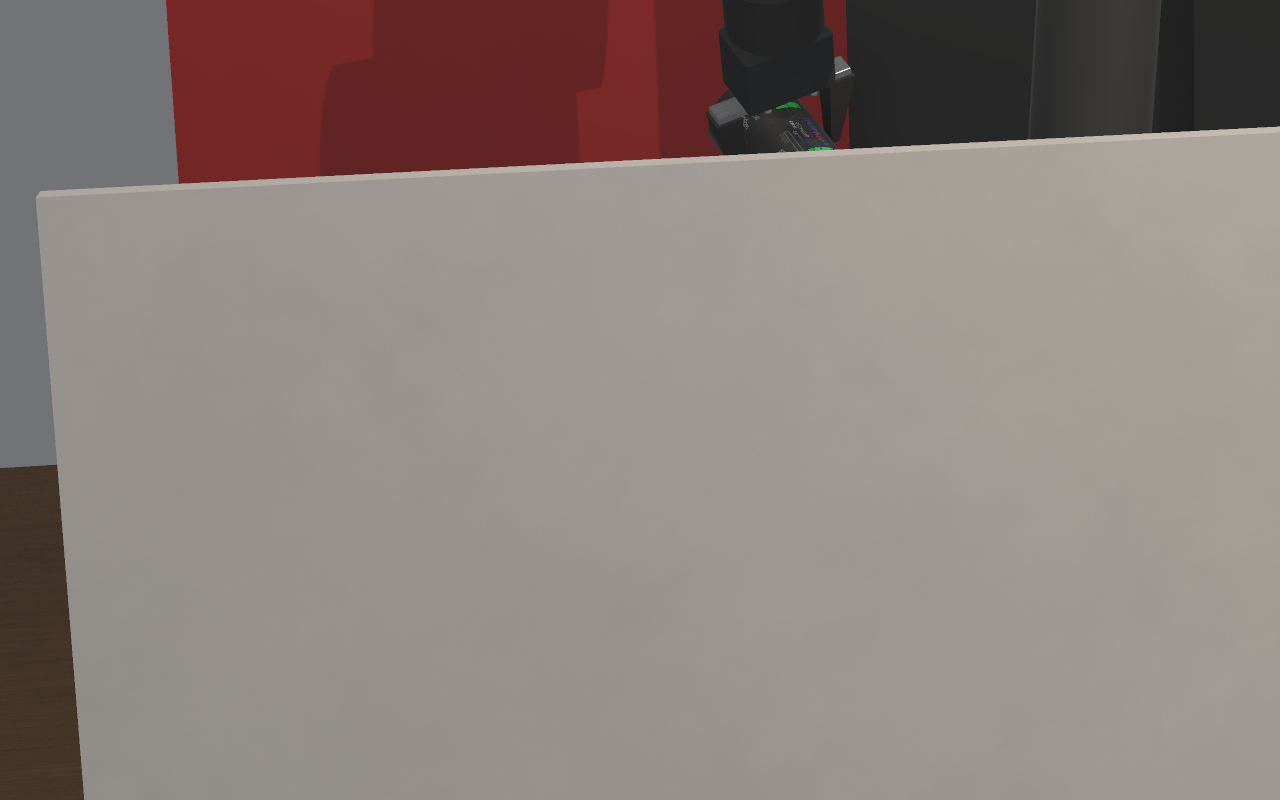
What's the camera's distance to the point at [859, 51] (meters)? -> Somewhere near 1.99 m.
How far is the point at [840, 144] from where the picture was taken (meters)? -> 2.22 m or so.
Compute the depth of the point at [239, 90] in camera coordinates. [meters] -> Maybe 2.17 m.
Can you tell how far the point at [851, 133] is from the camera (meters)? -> Around 2.00 m.
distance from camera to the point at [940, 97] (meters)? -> Somewhere near 1.98 m.
